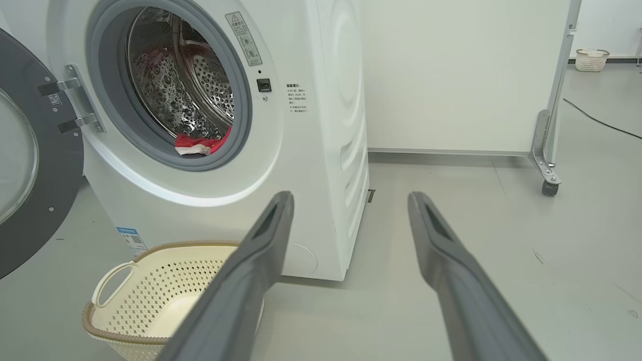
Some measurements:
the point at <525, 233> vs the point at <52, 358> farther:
The point at <525, 233>.
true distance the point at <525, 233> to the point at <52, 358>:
1139 mm.
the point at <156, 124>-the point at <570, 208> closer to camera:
The point at <156, 124>.
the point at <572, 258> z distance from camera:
647 mm.
